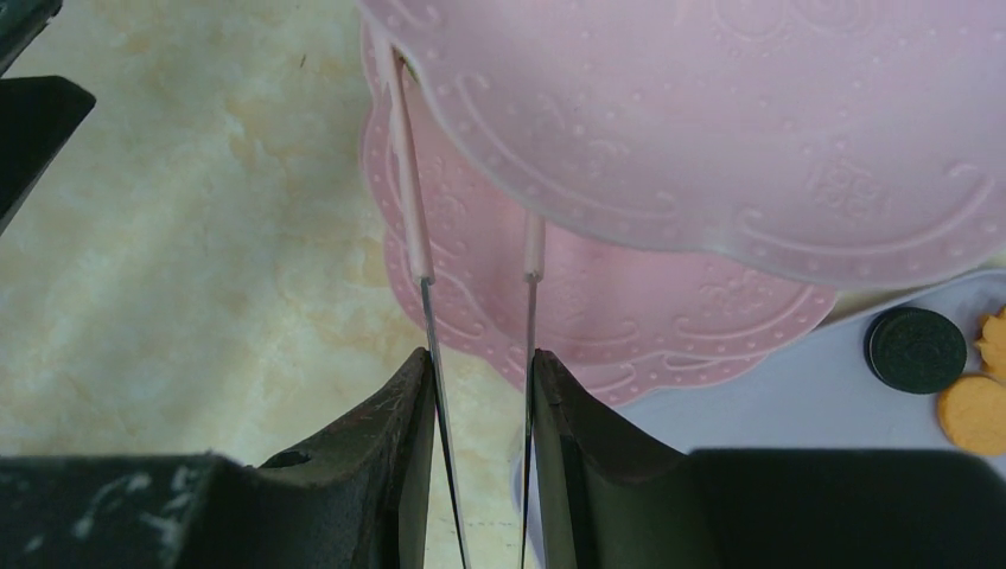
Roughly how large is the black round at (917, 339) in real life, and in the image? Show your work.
Physical size ≈ 4.5 cm
Opposite edges: (904, 391), (925, 309)
Apparent size = √((925 − 904)² + (391 − 309)²) = 85 px
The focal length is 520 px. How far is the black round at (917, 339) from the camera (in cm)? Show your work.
Depth = focal length × physical size ÷ apparent size = 520 × 4.5 ÷ 85 = 27.5 cm
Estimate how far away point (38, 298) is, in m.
0.318
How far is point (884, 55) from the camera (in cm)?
8.6
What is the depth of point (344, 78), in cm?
30.7
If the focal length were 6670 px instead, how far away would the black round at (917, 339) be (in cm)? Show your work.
Depth = focal length × physical size ÷ apparent size = 6670 × 4.5 ÷ 85 = 353.1 cm
